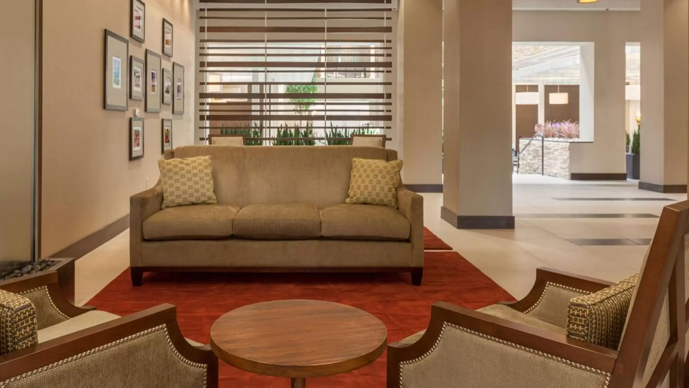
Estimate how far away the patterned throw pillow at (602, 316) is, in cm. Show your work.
Edge pixels: (635, 274), (613, 349)
Actual size ≈ 19.2 cm
Size in the image = √((635 − 613)² + (349 − 274)²) = 78 px
Focal length ≈ 520 px
Distance = focal length × actual size / size in the image = 520 × 19.2 / 78 = 128.0 cm
